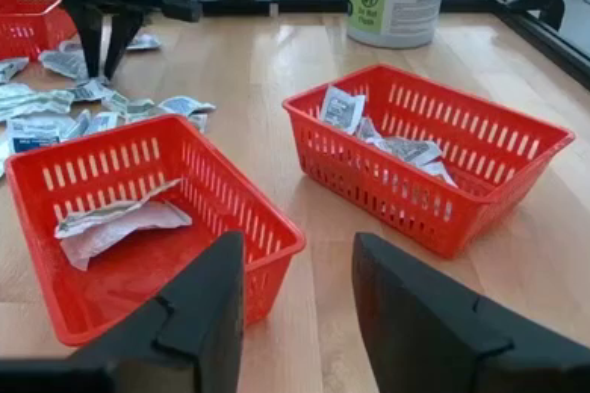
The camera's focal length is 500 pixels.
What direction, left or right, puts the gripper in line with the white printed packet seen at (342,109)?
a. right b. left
a
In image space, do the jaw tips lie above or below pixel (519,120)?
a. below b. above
a
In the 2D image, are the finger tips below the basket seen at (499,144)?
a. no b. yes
b
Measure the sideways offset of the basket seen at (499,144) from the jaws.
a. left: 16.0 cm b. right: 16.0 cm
b
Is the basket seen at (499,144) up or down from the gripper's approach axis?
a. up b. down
b
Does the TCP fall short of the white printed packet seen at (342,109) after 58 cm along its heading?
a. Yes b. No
b
